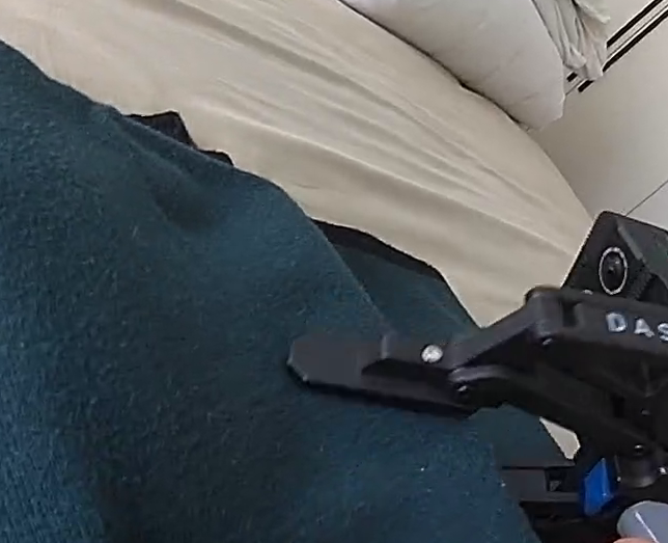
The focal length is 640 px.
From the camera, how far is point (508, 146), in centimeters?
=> 100.1 cm
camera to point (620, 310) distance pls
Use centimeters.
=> 14.2 cm
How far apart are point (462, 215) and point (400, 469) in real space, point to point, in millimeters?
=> 410 mm
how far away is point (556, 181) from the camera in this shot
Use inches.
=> 44.5 in
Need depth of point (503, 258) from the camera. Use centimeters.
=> 54.8 cm
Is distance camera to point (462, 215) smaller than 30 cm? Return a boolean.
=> False
